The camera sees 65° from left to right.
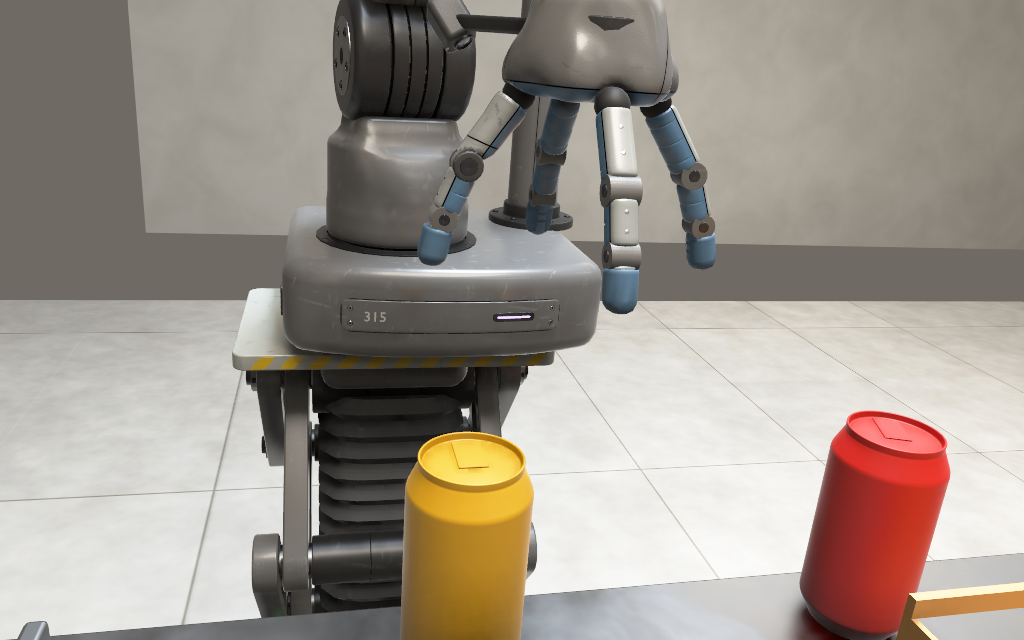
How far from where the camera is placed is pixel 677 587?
1.573 ft

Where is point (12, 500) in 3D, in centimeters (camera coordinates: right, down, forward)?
(-124.9, 45.1, 199.8)

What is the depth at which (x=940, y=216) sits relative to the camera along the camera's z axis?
5651 millimetres

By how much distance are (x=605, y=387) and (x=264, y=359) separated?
2337 mm

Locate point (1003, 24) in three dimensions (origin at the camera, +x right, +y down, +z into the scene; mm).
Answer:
(3232, -1943, 5255)

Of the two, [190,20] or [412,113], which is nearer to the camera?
[412,113]

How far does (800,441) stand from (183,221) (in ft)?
11.640

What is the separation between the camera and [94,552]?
1830mm

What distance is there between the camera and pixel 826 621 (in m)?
0.447

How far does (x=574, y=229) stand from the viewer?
5086 mm

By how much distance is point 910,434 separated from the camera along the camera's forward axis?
432 millimetres

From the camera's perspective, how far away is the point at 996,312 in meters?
4.265

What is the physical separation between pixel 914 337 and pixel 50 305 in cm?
383.8

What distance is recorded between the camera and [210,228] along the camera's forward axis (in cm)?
460.0

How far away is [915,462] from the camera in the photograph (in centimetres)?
40.6

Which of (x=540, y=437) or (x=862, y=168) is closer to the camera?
(x=540, y=437)

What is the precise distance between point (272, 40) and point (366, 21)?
410.3 centimetres

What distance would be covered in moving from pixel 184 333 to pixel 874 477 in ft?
10.157

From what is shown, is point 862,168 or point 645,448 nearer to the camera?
point 645,448

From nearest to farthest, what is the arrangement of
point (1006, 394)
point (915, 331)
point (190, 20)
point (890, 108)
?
point (1006, 394) → point (915, 331) → point (190, 20) → point (890, 108)

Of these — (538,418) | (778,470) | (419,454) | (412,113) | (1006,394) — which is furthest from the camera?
(1006,394)

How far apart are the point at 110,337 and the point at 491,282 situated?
2.823 metres

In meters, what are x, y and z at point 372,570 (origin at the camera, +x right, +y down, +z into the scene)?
(-0.126, 0.227, 0.724)
